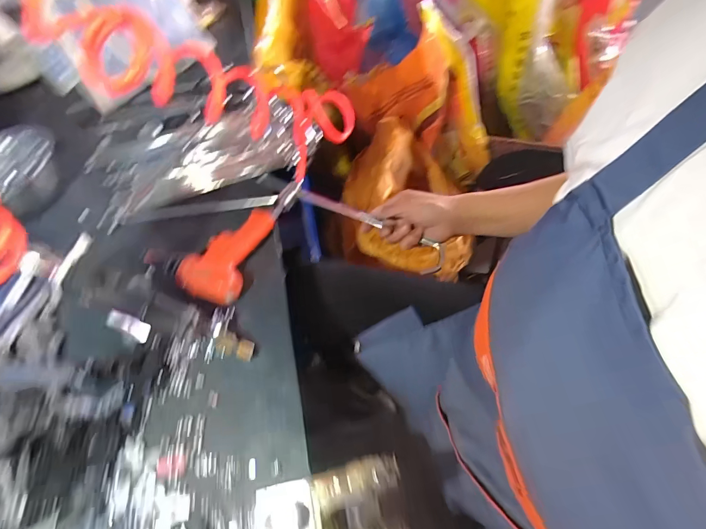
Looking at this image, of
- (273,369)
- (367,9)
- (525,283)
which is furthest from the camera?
(367,9)

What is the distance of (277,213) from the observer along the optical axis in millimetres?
529

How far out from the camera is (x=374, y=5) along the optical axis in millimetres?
1000

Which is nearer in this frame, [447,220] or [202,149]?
[447,220]

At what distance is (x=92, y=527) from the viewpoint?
360 mm

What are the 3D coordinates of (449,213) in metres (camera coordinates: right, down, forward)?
(0.125, -0.066, 0.469)

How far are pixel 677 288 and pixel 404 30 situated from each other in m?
1.182

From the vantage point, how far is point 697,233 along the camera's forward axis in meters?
0.180

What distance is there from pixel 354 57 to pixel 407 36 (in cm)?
30.0

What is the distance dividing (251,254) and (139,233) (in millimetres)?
220

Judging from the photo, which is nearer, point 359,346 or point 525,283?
point 525,283

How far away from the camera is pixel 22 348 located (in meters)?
0.469

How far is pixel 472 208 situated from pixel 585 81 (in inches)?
35.28

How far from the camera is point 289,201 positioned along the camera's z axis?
546mm

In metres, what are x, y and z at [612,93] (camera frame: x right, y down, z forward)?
(0.174, -0.115, 0.242)

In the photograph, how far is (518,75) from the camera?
1.016m

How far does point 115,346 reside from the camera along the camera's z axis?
46.5 cm

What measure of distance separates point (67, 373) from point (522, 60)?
1.205 metres

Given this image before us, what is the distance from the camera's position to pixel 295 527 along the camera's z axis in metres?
0.340

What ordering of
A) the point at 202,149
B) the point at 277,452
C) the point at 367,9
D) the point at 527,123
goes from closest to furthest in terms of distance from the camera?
1. the point at 277,452
2. the point at 202,149
3. the point at 367,9
4. the point at 527,123

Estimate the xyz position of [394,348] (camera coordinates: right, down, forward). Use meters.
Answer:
(0.061, 0.125, 0.535)

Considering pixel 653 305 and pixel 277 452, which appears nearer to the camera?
pixel 653 305

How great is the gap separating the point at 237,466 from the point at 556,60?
3.946 ft
